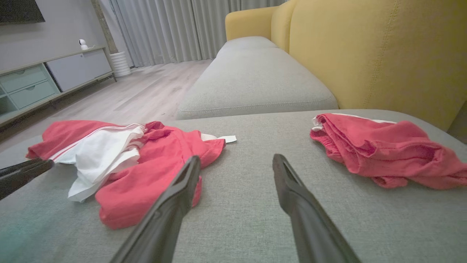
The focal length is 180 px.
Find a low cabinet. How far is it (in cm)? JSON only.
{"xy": [55, 77], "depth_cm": 178.5}
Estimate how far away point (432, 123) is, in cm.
49.0
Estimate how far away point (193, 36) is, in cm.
327.6
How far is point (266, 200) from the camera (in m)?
0.210
